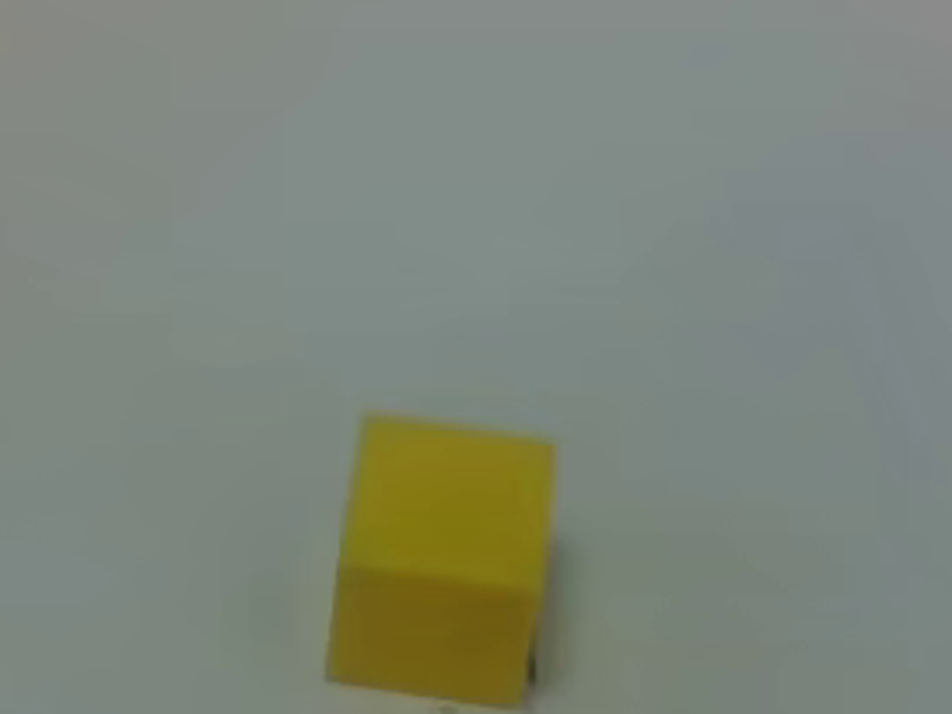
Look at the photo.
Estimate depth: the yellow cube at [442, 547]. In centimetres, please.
Around 41.2 centimetres.
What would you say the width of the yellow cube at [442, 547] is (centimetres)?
About 4.0 centimetres, judging by the image.
